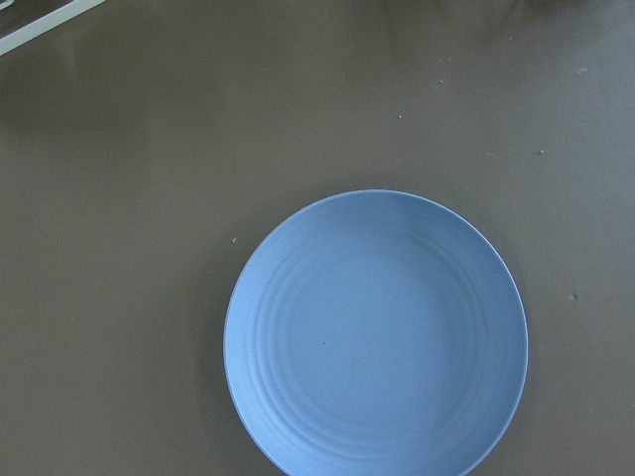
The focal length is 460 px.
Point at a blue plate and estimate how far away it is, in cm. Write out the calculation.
Pixel: (375, 327)
Opposite edges: (225, 333), (526, 333)
Apparent size = 526 − 225 = 301 px
Actual size ≈ 22.6 cm
Distance from the camera = focal length × actual size ÷ apparent size = 460 × 22.6 ÷ 301 = 34.5 cm
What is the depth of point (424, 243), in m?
0.361
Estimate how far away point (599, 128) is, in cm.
39.6
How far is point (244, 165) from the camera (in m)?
0.366
